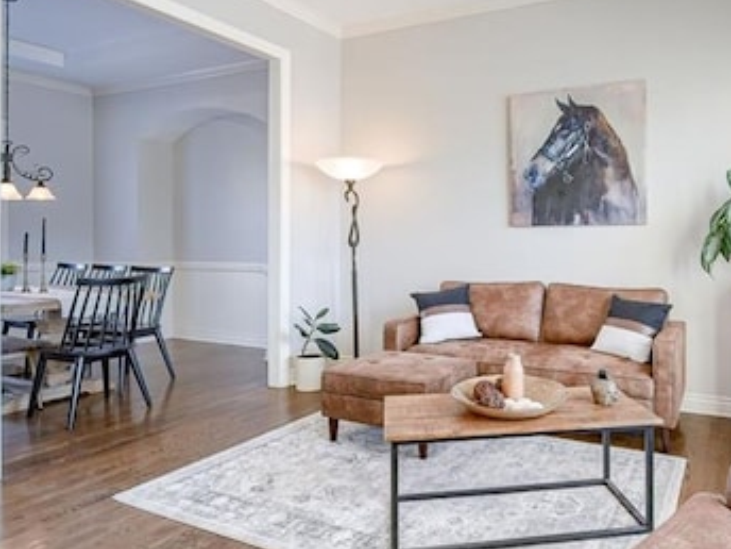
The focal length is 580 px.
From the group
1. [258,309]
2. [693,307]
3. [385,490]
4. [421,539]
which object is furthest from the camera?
[258,309]

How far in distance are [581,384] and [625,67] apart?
229cm

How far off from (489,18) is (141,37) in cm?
327

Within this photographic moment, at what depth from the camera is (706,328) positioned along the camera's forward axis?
11.5 ft

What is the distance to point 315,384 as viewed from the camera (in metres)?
4.77

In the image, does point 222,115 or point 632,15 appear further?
point 222,115

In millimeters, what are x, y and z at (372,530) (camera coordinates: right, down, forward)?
(54, 1032, 2409)

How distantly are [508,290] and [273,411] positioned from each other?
1.85 meters

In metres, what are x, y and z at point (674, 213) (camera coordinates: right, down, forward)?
(2.13, -0.42, 3.60)

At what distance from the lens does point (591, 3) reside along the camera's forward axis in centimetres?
392

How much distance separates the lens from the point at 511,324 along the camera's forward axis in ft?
13.2

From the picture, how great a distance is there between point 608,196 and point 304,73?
8.97 ft

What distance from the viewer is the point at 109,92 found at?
306 inches

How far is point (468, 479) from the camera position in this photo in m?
2.77

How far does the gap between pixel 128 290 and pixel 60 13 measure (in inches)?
102

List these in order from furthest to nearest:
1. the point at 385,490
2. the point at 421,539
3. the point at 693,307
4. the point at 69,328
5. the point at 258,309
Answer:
the point at 258,309
the point at 69,328
the point at 693,307
the point at 385,490
the point at 421,539

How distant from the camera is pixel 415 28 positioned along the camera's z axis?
15.9 feet

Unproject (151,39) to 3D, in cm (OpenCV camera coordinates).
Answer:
(-188, -218, 581)

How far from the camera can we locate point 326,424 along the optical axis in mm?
3840

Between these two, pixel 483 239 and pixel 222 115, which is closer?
pixel 483 239

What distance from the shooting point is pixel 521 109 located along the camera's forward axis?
4.24 metres

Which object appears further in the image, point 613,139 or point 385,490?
point 613,139

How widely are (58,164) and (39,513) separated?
5.73 m
